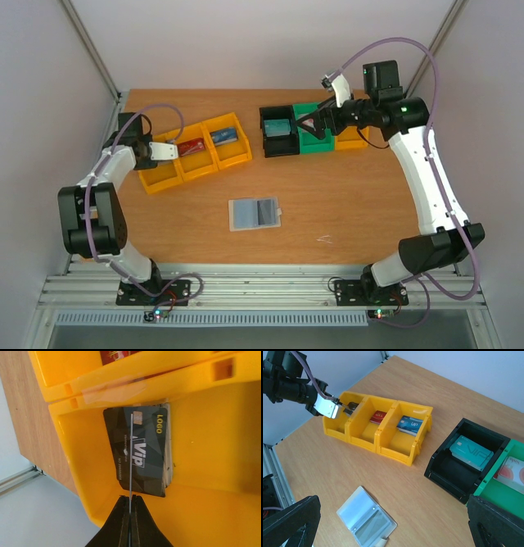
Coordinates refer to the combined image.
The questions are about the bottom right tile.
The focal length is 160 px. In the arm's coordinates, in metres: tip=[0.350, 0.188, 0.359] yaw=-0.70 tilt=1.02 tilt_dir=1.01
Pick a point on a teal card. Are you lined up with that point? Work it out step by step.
Teal card: at (471, 451)
Where the gripper would land if lowered vertically: (426, 536)
Error right in the picture ≈ 0.141 m
Error up in the picture ≈ 0.193 m
Picture right, in the arm's axes = (cos(yaw), sin(yaw)) = (cos(-0.70), sin(-0.70)) = (0.765, -0.644)
Picture up, in the arm's axes = (-sin(yaw), cos(yaw)) = (0.644, 0.765)
Move = error right × picture right + error up × picture up = 0.141 × (0.765, -0.644) + 0.193 × (0.644, 0.765) = (0.232, 0.057) m
New position = tip + move = (0.350, 0.188) + (0.232, 0.057) = (0.582, 0.245) m
Length of the move = √(0.232² + 0.057²) = 0.239 m
Lined up (within 0.02 m)? 0.239 ≥ 0.02, so no
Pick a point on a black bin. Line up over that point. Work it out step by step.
Black bin: at (454, 473)
Where the gripper would land if lowered vertically: (426, 536)
Error right in the picture ≈ 0.093 m
Error up in the picture ≈ 0.150 m
Picture right, in the arm's axes = (cos(yaw), sin(yaw)) = (cos(-0.70), sin(-0.70)) = (0.765, -0.644)
Picture up, in the arm's axes = (-sin(yaw), cos(yaw)) = (0.644, 0.765)
Move = error right × picture right + error up × picture up = 0.093 × (0.765, -0.644) + 0.150 × (0.644, 0.765) = (0.168, 0.055) m
New position = tip + move = (0.350, 0.188) + (0.168, 0.055) = (0.518, 0.243) m
Length of the move = √(0.168² + 0.055²) = 0.177 m
Lined up before the move (within 0.02 m)? 0.177 ≥ 0.02, so no
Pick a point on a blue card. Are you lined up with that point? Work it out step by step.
Blue card: at (409, 424)
Where the gripper would land if lowered vertically: (426, 536)
Error right in the picture ≈ -0.019 m
Error up in the picture ≈ 0.322 m
Picture right, in the arm's axes = (cos(yaw), sin(yaw)) = (cos(-0.70), sin(-0.70)) = (0.765, -0.644)
Picture up, in the arm's axes = (-sin(yaw), cos(yaw)) = (0.644, 0.765)
Move = error right × picture right + error up × picture up = -0.019 × (0.765, -0.644) + 0.322 × (0.644, 0.765) = (0.193, 0.259) m
New position = tip + move = (0.350, 0.188) + (0.193, 0.259) = (0.543, 0.447) m
Length of the move = √(0.193² + 0.259²) = 0.323 m
Lined up (within 0.02 m)? 0.323 ≥ 0.02, so no
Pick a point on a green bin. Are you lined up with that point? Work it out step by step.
Green bin: at (496, 493)
Where the gripper would land if lowered vertically: (426, 536)
Error right in the picture ≈ 0.178 m
Error up in the picture ≈ 0.088 m
Picture right, in the arm's axes = (cos(yaw), sin(yaw)) = (cos(-0.70), sin(-0.70)) = (0.765, -0.644)
Picture up, in the arm's axes = (-sin(yaw), cos(yaw)) = (0.644, 0.765)
Move = error right × picture right + error up × picture up = 0.178 × (0.765, -0.644) + 0.088 × (0.644, 0.765) = (0.193, -0.047) m
New position = tip + move = (0.350, 0.188) + (0.193, -0.047) = (0.543, 0.141) m
Length of the move = √(0.193² + (-0.047)²) = 0.199 m
Lined up (within 0.02 m)? 0.199 ≥ 0.02, so no
